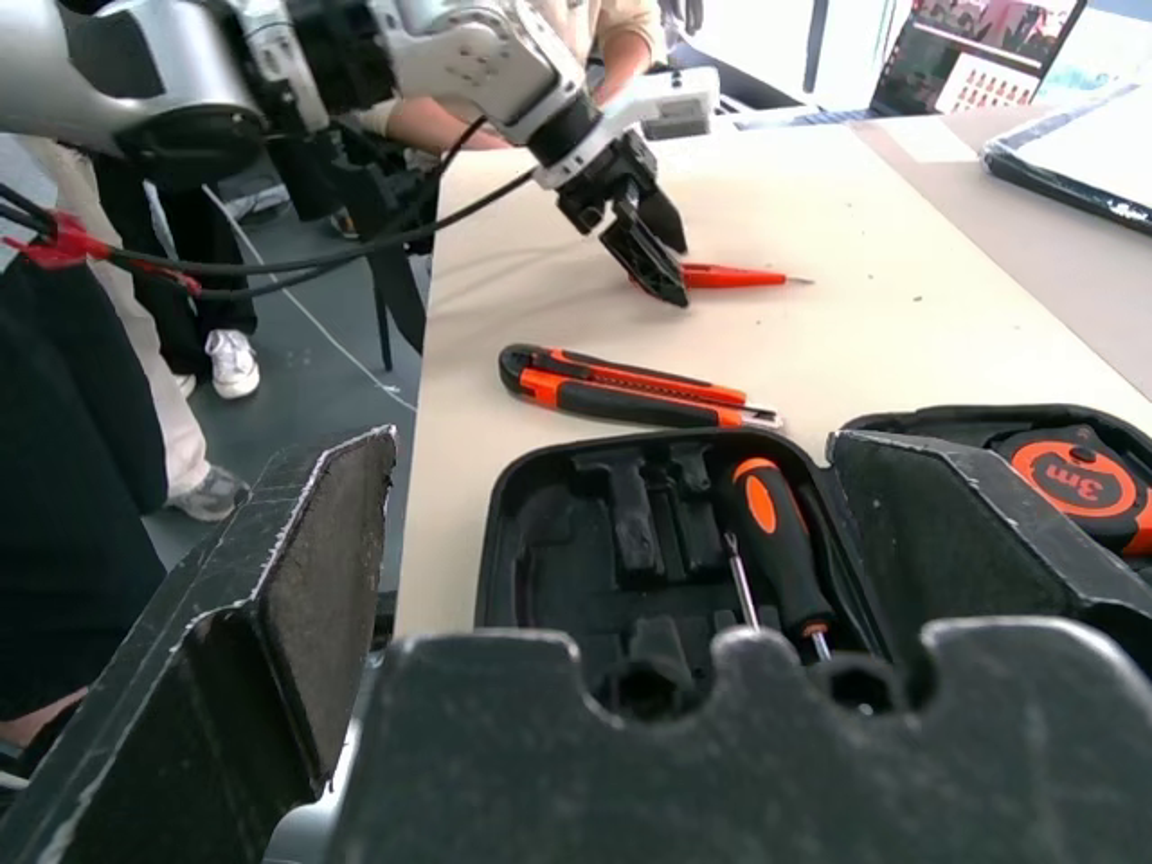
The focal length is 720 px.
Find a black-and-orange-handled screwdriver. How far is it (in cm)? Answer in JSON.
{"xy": [769, 526], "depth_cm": 28.5}
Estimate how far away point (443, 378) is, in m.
0.41
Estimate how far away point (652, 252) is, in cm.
44.1
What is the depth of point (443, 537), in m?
0.32
